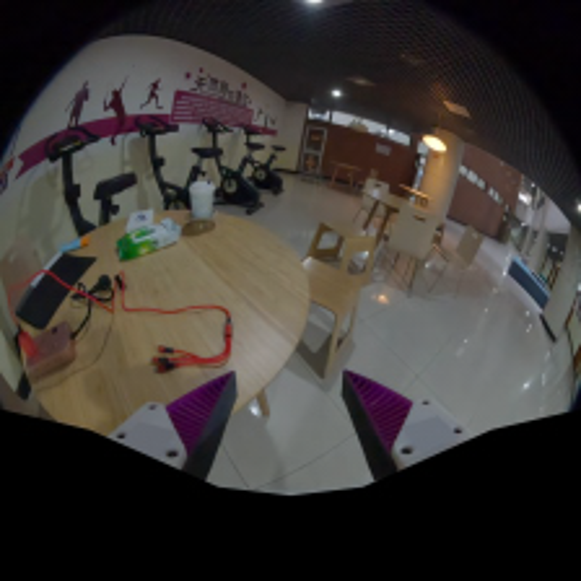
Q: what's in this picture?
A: a gripper's view of a round wooden table with a red cable, a green and white packet and a cup on it, in a room with exercise bikes along the wall and more tables and chairs behind.
Q: How far from the camera would you say the spot at (154,206) is? Give it in meters. Format: JSON
A: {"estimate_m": 2.36}
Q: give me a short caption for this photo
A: cluttered round table near exercise bikes
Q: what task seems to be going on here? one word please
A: tidying
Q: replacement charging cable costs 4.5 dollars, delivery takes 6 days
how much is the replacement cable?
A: the replacement cable costs 4.5 dollars.
